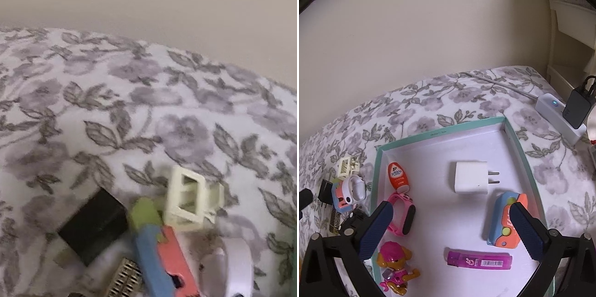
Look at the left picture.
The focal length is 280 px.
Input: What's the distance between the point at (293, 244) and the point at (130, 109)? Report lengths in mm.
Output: roughly 234 mm
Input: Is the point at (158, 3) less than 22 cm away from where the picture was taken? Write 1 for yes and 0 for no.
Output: 0
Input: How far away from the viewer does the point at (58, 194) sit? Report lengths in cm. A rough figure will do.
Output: roughly 26 cm
